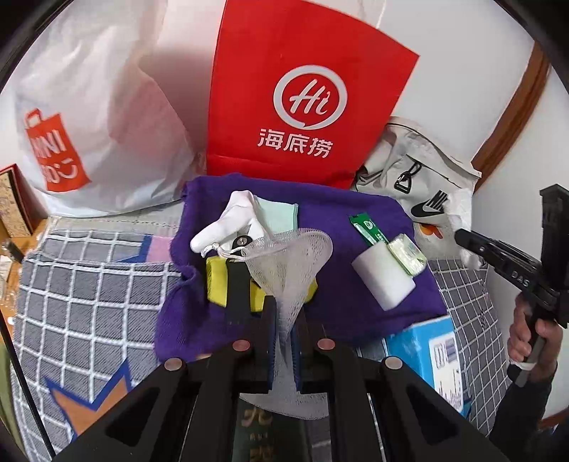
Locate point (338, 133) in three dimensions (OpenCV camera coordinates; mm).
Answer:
(73, -146, 246)

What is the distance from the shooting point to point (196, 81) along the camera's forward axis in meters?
0.24

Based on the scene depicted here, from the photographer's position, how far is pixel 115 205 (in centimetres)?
20.0

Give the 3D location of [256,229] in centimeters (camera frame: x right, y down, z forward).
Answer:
(-2.5, -1.8, 22.1)

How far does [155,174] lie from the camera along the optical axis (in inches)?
8.34

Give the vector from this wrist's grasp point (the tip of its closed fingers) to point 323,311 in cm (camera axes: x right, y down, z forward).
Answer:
(4.7, 3.7, 10.6)

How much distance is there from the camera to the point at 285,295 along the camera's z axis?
5.02 inches

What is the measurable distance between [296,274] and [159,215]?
210 millimetres

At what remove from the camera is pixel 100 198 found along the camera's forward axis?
18.0 cm

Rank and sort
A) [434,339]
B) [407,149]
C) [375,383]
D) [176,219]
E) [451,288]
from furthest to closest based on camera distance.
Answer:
[451,288] → [407,149] → [176,219] → [434,339] → [375,383]

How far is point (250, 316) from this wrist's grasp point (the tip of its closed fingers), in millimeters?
60

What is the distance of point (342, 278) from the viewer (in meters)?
0.27

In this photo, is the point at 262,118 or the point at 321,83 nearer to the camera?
the point at 321,83

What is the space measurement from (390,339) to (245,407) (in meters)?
0.19

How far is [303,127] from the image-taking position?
237 millimetres

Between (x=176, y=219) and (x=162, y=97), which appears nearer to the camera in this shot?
(x=162, y=97)

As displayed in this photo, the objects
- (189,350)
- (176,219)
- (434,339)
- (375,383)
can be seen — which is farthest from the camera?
(176,219)

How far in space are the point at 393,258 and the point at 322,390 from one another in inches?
9.34

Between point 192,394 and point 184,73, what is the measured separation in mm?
365

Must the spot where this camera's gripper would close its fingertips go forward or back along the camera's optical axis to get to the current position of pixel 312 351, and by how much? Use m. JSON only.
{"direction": "back", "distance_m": 0.057}

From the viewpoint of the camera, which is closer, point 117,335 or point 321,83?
point 117,335

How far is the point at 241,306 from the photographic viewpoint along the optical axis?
0.18 metres

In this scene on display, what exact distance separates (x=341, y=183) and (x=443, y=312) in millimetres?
245

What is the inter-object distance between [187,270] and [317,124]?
0.721 feet

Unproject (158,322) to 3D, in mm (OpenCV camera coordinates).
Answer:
(-103, 64, 156)

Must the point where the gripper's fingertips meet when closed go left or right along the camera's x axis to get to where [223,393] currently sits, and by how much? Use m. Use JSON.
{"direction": "left", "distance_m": 0.016}

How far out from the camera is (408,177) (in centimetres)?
31.9
